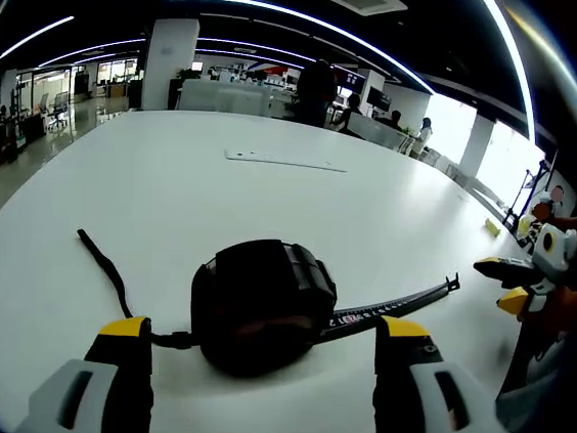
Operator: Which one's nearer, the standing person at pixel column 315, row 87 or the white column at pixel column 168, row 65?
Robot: Should be the standing person.
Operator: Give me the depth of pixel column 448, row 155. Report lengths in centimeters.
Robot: 434.5 centimeters from the camera.
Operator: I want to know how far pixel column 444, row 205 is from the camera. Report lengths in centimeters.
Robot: Around 61.4 centimeters.
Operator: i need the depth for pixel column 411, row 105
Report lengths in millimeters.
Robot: It's roughly 5181 millimeters from the lens.
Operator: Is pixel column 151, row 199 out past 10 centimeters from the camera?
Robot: Yes.
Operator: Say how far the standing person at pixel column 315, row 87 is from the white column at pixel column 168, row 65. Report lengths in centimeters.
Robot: Straight line: 351.6 centimeters.
